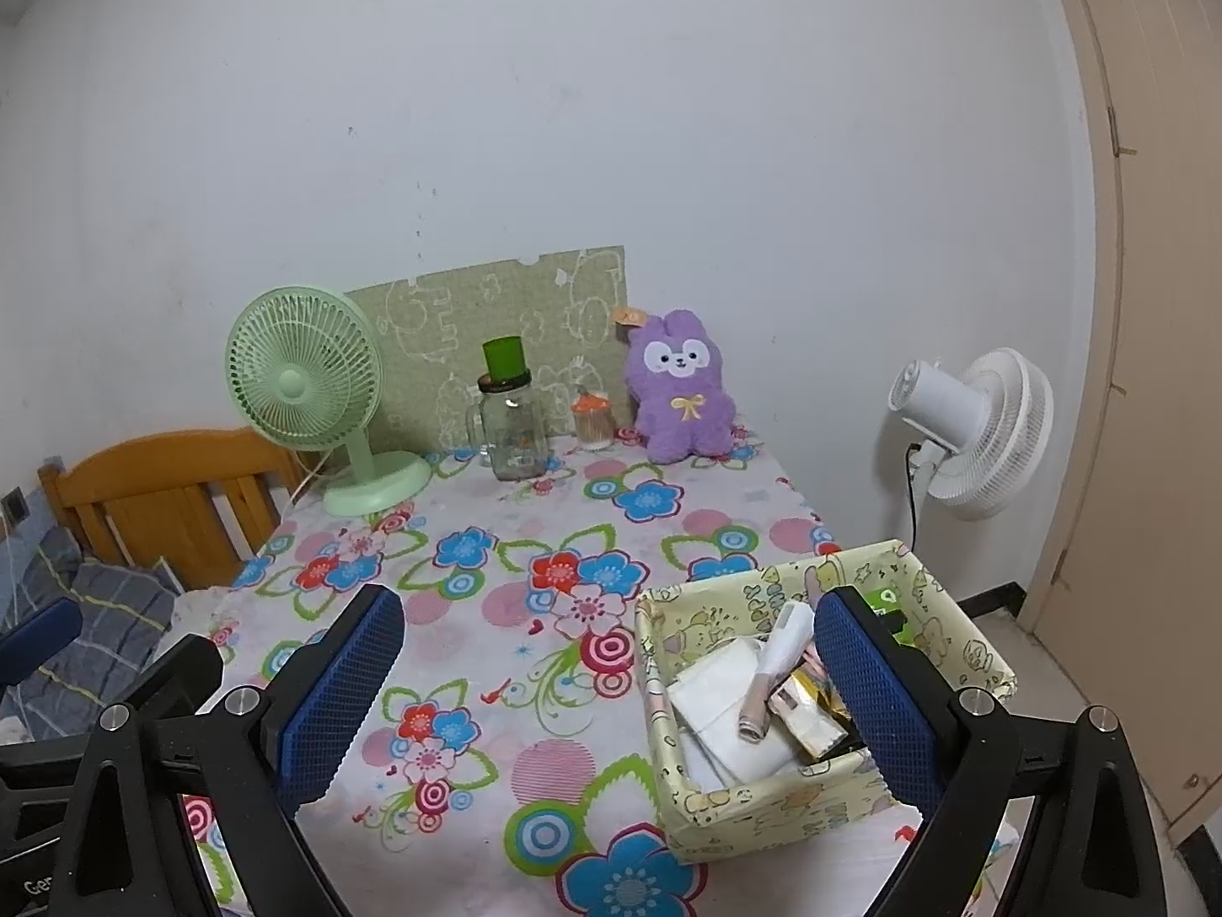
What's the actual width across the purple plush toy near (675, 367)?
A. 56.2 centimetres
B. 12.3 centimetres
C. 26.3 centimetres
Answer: B.
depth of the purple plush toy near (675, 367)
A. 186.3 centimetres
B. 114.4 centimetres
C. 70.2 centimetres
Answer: C.
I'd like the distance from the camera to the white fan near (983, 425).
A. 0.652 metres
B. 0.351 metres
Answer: A.
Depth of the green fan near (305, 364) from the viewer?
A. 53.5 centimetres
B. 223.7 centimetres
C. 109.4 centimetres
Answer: A.
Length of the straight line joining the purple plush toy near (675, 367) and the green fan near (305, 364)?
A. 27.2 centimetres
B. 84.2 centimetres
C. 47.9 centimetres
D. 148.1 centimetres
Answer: C.
